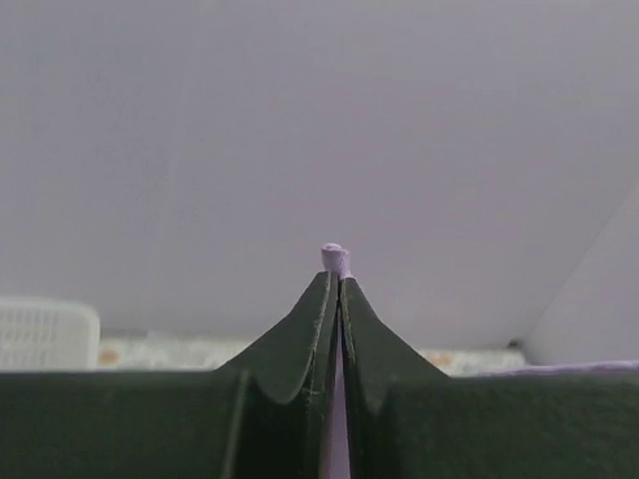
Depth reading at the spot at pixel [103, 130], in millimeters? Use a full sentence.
The camera depth at the spot at pixel [103, 130] is 638 mm.
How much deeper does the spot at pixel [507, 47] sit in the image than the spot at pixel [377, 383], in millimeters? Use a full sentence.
Taking the spot at pixel [377, 383] as the reference, the spot at pixel [507, 47] is farther away by 634 mm.
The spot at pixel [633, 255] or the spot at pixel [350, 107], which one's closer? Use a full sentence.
Measured from the camera, the closer of the spot at pixel [350, 107] and the spot at pixel [633, 255] is the spot at pixel [350, 107].
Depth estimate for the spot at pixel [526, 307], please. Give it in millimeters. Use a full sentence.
In camera coordinates, the spot at pixel [526, 307] has a depth of 1076 mm.
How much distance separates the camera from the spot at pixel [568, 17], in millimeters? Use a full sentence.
The spot at pixel [568, 17] has a depth from the camera of 704 mm.
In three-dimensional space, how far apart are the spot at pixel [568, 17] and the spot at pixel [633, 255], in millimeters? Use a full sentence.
Measured in 3D, the distance from the spot at pixel [568, 17] to the spot at pixel [633, 255] is 469 mm.
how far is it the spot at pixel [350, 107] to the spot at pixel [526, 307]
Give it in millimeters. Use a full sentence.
A string stretched from the spot at pixel [350, 107] to the spot at pixel [526, 307] would measure 638 mm.
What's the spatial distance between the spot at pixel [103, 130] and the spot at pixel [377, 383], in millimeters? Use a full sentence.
The straight-line distance between the spot at pixel [103, 130] and the spot at pixel [377, 383] is 647 mm.
